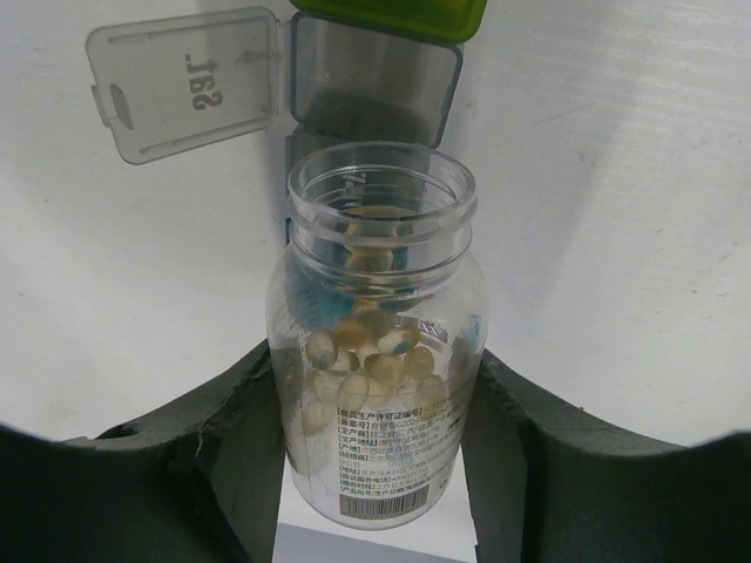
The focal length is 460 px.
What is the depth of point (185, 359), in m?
0.282
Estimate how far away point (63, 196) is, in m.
0.187
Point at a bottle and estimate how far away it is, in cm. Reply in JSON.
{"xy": [377, 299], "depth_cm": 9.0}
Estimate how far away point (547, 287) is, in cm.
17.7
